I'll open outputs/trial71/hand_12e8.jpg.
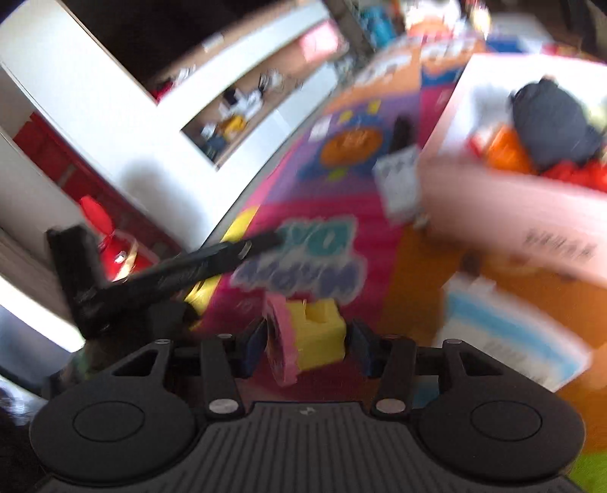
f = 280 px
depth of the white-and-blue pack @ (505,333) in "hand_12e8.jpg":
13.7 cm
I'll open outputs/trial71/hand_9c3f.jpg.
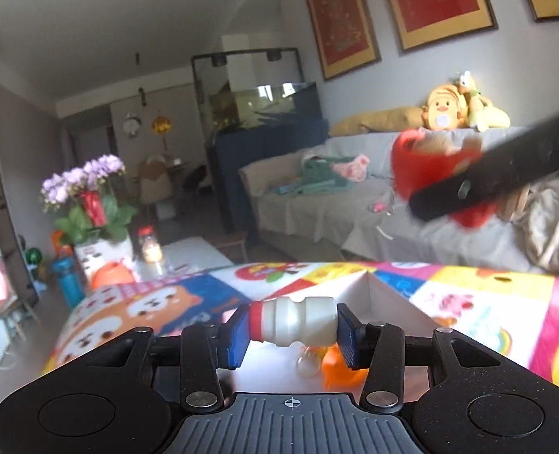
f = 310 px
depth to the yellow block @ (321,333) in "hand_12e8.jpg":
11.9 cm
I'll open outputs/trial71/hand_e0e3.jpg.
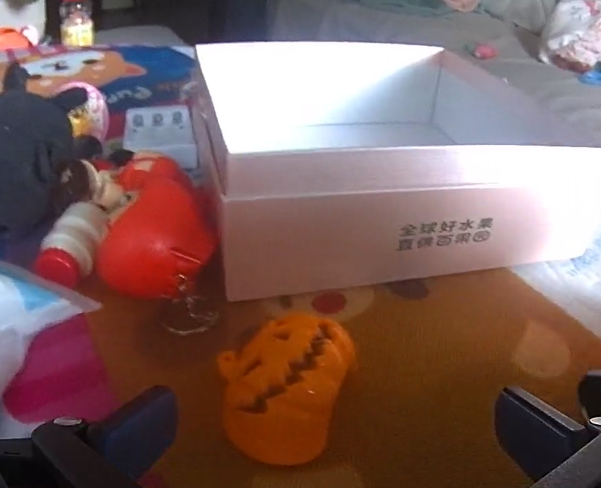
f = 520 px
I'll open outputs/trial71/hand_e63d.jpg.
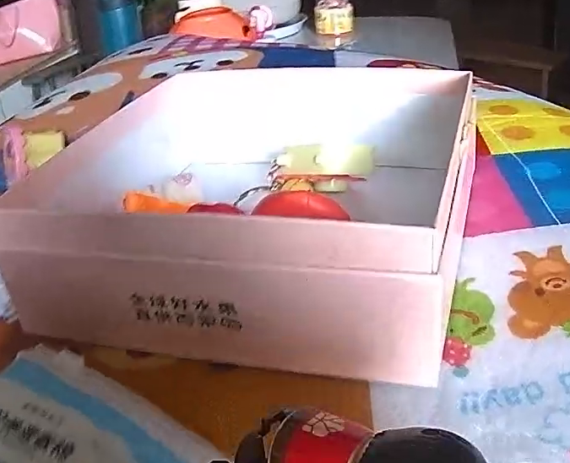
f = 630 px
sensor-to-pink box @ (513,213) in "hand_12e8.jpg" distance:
12.9 cm
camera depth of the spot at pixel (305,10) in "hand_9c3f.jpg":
222.3 cm
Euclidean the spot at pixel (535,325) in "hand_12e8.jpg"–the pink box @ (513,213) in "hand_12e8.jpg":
7.0 cm
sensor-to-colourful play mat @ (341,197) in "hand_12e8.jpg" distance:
29.1 cm
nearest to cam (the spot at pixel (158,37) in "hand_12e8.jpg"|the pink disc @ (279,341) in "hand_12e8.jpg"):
the pink disc @ (279,341) in "hand_12e8.jpg"
